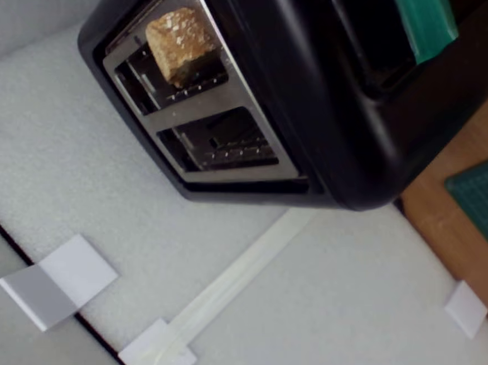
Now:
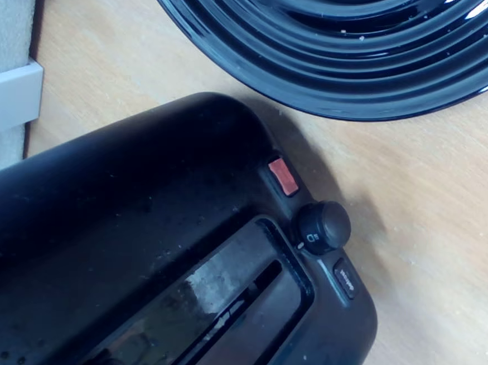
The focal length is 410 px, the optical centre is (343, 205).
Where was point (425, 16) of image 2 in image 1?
out of view
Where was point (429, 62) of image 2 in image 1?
out of view
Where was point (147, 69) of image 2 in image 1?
out of view
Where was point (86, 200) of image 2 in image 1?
out of view
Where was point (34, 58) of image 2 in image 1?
out of view
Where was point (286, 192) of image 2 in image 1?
out of view
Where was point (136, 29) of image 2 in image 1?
out of view
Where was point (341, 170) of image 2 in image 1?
out of view
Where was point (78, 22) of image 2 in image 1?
out of view
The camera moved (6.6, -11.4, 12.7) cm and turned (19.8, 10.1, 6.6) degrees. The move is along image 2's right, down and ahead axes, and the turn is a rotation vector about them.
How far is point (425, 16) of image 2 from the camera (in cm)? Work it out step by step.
Match in image 1: out of view, so can't triangulate
Depth by eye ≈ 24.4 cm
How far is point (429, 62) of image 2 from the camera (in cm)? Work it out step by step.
Match in image 1: out of view, so can't triangulate
Depth by eye ≈ 24.9 cm
